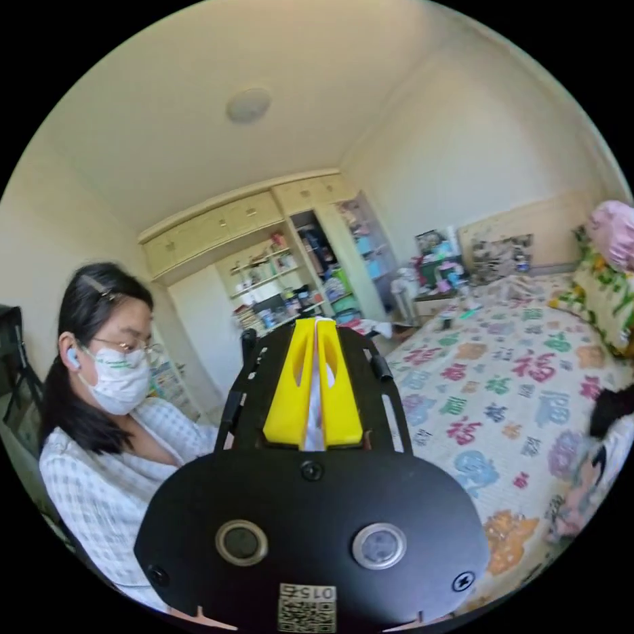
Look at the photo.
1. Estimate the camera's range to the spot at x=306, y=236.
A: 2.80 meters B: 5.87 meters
A
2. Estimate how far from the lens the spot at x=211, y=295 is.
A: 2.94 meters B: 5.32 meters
A
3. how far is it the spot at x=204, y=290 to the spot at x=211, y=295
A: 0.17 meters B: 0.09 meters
A
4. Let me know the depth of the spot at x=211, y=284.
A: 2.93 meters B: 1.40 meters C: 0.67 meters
A
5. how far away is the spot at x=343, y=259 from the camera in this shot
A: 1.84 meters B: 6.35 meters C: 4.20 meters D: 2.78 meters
D
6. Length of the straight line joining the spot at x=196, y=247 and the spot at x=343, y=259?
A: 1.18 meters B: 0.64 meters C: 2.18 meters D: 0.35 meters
C
